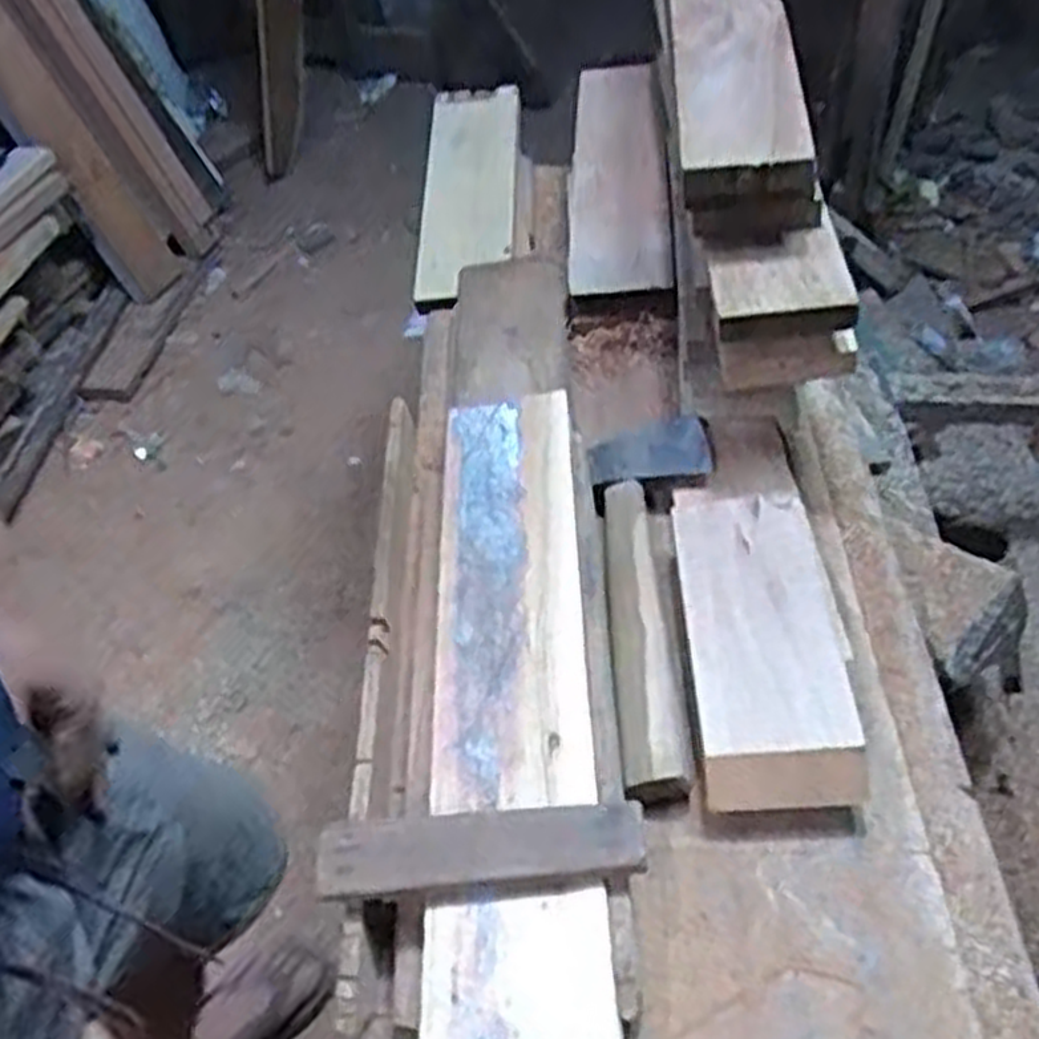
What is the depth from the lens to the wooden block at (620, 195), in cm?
117.9
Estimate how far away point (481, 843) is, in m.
0.596
